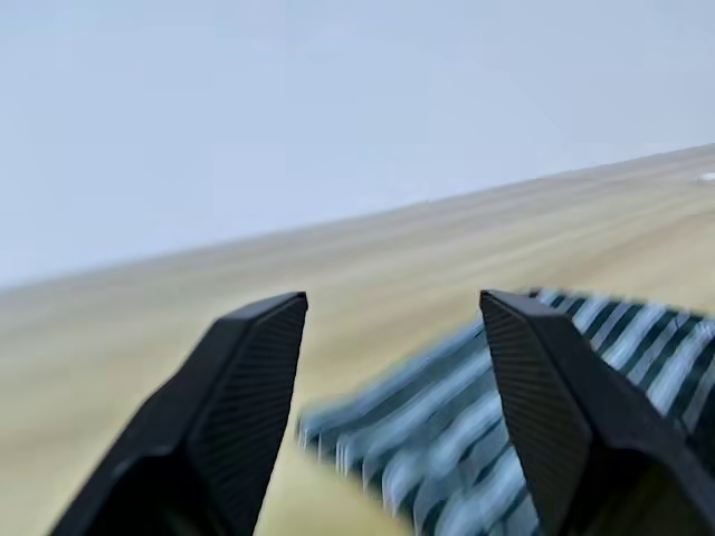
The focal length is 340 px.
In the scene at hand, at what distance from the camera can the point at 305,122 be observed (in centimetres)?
57.5

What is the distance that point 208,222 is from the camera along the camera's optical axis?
0.578 metres

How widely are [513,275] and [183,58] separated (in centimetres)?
54.2

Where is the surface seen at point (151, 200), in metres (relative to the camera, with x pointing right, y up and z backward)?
(-0.338, 0.137, -0.535)

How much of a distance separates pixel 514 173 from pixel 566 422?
0.822m

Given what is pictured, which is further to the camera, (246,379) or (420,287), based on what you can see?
(420,287)

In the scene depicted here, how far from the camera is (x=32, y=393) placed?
0.306 meters

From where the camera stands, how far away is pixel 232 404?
0.061 metres

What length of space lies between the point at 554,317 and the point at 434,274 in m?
0.357

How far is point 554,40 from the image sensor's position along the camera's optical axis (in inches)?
27.29

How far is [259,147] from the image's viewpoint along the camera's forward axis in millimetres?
564

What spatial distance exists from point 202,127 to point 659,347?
61.6cm

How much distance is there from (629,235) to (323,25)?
0.553 metres

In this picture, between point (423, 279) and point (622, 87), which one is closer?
point (423, 279)

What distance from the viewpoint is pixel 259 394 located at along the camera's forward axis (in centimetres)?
7.1

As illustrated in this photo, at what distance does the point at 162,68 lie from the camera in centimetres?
47.6

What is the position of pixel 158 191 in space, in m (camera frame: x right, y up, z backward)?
(-0.327, 0.151, -0.534)

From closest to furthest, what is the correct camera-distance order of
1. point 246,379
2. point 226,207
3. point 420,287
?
point 246,379, point 420,287, point 226,207

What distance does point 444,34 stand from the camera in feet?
1.993

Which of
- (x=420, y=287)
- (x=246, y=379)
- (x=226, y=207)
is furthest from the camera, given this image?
(x=226, y=207)

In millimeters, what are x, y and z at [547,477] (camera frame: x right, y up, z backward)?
(34, -36, -64)

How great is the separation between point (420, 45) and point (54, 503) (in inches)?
29.35

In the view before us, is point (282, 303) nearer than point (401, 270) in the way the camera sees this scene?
Yes
